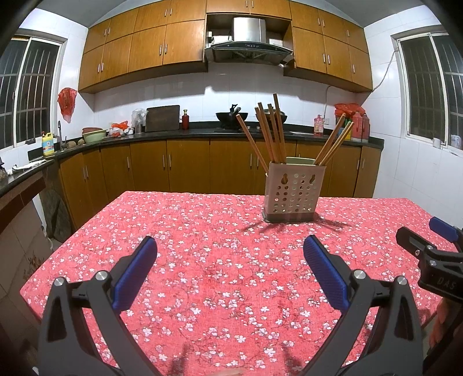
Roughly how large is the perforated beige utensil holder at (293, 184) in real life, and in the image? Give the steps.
Physical size: about 15.5 cm
Edge pixels: (290, 222), (297, 157)
Apparent size = sqrt((297 - 290)^2 + (222 - 157)^2) = 65 px
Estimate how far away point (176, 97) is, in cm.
177.3
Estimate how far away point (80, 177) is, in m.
1.123
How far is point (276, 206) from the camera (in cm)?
39.0
